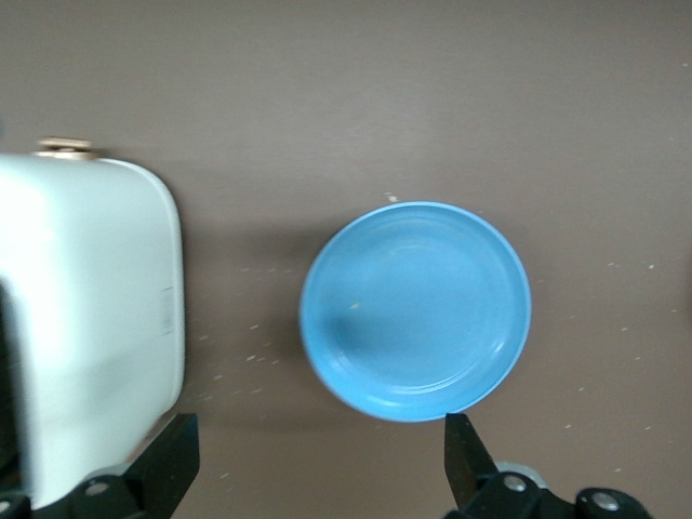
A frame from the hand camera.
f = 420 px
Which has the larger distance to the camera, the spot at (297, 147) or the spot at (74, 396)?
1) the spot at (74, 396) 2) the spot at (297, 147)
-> 2) the spot at (297, 147)
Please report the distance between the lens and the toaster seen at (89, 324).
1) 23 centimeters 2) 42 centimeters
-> 1) 23 centimeters
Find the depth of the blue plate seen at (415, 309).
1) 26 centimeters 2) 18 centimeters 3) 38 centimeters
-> 3) 38 centimeters
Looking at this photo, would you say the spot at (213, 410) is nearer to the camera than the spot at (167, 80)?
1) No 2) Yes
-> 1) No
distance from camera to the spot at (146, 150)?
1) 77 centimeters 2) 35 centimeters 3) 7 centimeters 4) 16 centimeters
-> 2) 35 centimeters
